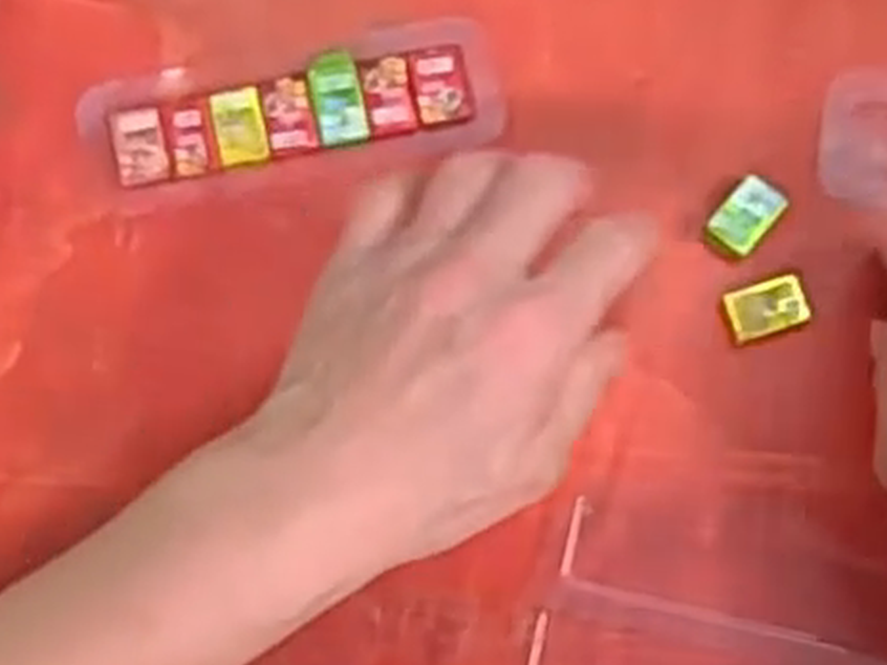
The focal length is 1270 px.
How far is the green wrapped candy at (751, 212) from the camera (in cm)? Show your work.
Opposite edges: (771, 183), (716, 251)
Physical span ≈ 3.0 cm
Span in pixels = √((771 − 716)² + (251 − 183)²) = 87 px
Distance = focal length × physical span ÷ span in pixels = 1270 × 3.0 ÷ 87 = 43.8 cm
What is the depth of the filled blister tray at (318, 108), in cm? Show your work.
Opposite edges: (81, 135), (493, 75)
Physical span ≈ 14.1 cm
Span in pixels = √((493 − 81)² + (135 − 75)²) = 416 px
Distance = focal length × physical span ÷ span in pixels = 1270 × 14.1 ÷ 416 = 43.0 cm
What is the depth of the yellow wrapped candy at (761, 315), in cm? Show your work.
Opposite edges: (724, 323), (808, 296)
Physical span ≈ 3.0 cm
Span in pixels = √((808 − 724)² + (323 − 296)²) = 88 px
Distance = focal length × physical span ÷ span in pixels = 1270 × 3.0 ÷ 88 = 43.3 cm
